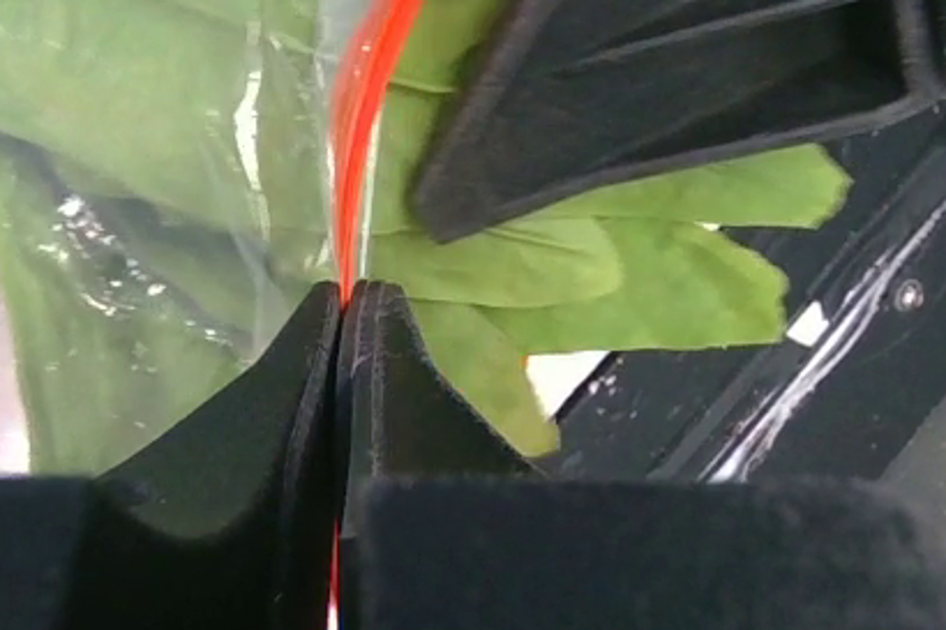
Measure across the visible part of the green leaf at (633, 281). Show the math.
True span ≈ 2.4 cm
Edge pixels: (632, 220), (636, 349)
Span in the image = √((636 − 632)² + (349 − 220)²) = 129 px
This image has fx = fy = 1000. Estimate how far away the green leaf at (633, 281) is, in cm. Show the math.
Distance = focal length × true span / span in the image = 1000 × 2.4 / 129 = 18.6 cm
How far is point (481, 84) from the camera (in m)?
0.154
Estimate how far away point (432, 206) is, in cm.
16.6
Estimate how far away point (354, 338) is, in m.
0.118
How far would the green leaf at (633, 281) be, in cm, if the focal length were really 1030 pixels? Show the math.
Distance = focal length × true span / span in the image = 1030 × 2.4 / 129 = 19.2 cm
